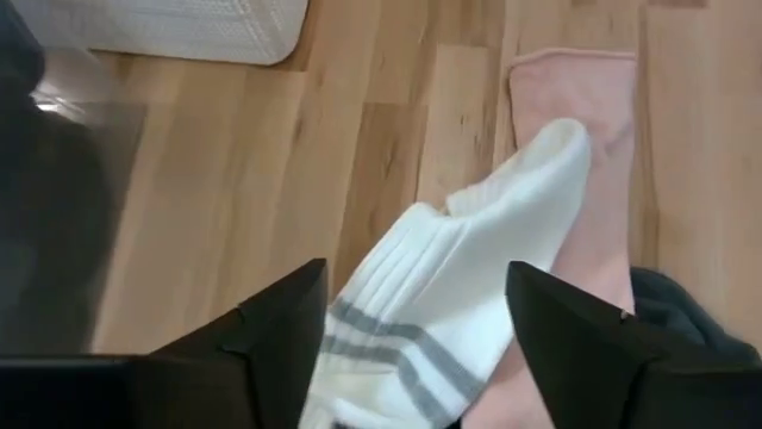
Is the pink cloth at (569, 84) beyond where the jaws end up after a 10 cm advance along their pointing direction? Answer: yes
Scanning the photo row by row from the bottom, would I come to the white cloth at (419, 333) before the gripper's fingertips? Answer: Yes.
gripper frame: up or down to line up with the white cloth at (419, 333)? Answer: Move down.
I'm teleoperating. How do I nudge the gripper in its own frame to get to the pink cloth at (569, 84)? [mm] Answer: The gripper should go 117 mm to the right, 52 mm up and 182 mm forward.
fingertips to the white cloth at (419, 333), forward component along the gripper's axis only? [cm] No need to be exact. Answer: Approximately 7 cm.
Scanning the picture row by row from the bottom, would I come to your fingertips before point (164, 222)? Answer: Yes.
